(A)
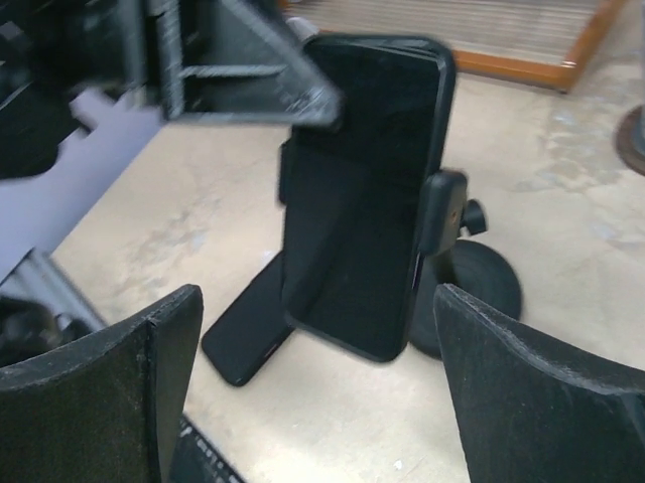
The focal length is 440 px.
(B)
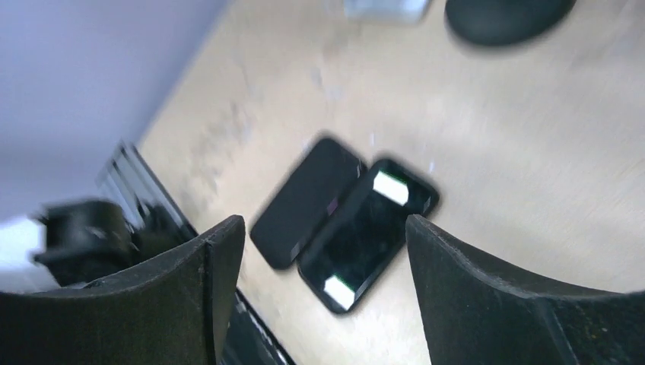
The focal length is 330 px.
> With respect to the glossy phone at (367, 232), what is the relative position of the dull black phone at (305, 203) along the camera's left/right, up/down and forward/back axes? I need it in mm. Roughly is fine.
left 61; up 25; forward 42
